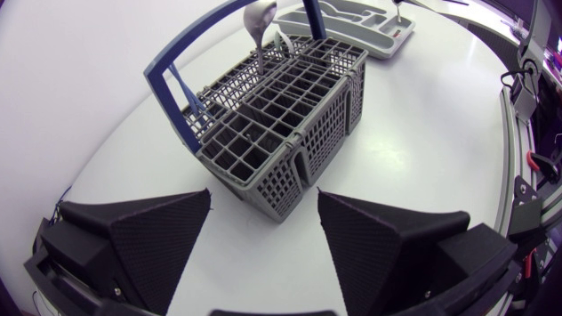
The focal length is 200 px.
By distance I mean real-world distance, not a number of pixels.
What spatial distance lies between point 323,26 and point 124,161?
0.51m

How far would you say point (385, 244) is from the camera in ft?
0.15

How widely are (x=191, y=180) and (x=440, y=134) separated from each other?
0.42 meters

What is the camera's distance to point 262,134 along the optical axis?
16.9 cm

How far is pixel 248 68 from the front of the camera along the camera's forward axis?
0.776ft

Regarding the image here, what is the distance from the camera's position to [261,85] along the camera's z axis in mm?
203

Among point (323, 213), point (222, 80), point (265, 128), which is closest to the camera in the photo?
point (323, 213)

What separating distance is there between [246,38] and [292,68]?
1.597 feet

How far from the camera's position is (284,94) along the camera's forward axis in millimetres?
192

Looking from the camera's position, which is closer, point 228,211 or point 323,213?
point 323,213

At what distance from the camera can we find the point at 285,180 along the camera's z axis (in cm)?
18.8

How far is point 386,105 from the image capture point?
1.003 ft

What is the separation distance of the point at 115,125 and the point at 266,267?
648 mm

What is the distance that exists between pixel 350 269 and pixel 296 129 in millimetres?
120

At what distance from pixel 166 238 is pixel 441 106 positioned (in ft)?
1.37

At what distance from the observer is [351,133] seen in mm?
292

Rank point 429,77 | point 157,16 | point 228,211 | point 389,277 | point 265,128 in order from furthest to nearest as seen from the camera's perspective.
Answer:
point 157,16, point 429,77, point 228,211, point 265,128, point 389,277

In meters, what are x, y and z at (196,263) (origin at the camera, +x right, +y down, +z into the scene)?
(-0.113, 0.148, 0.233)

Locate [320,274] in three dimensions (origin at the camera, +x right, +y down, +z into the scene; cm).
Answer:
(4.6, 13.4, 20.1)

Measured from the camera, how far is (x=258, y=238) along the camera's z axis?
241mm

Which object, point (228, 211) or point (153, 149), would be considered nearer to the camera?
point (228, 211)

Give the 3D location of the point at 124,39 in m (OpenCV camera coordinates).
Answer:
(-0.469, -0.345, 0.385)

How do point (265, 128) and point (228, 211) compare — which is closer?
point (265, 128)
